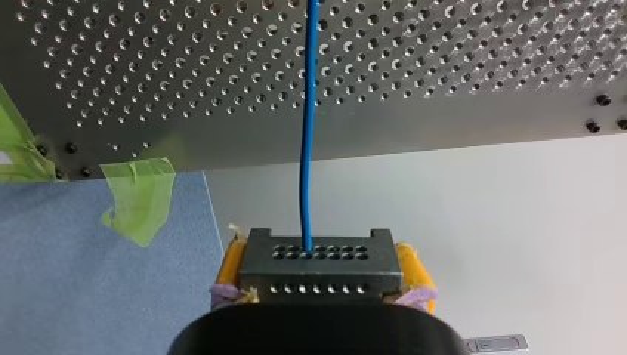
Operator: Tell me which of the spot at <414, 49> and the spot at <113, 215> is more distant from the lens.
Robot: the spot at <113, 215>
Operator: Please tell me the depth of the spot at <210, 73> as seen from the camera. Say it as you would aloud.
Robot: three hundred eighty-two millimetres
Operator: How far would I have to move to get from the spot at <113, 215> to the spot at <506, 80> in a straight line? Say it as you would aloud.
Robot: four hundred one millimetres
